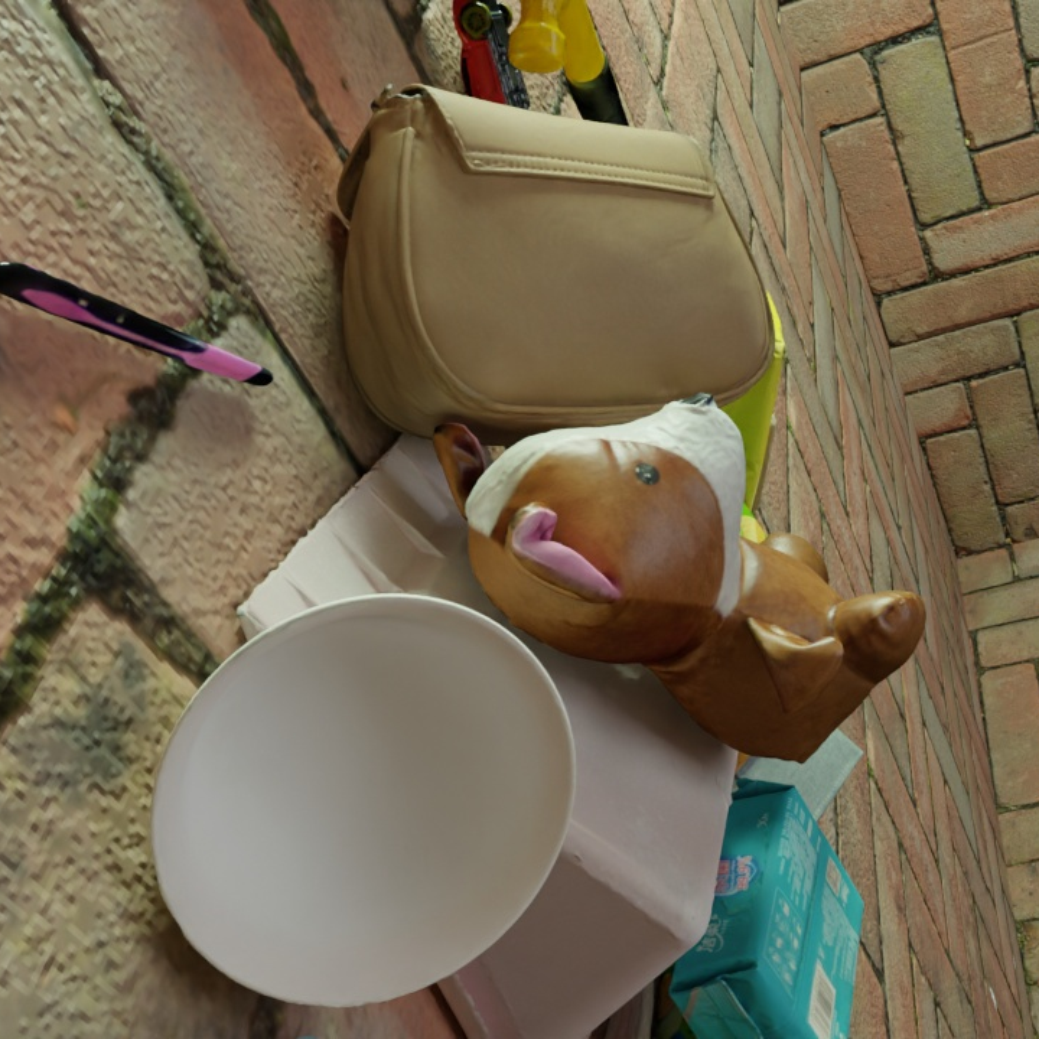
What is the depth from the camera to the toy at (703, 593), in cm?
52.2
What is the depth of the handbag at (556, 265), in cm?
59.0
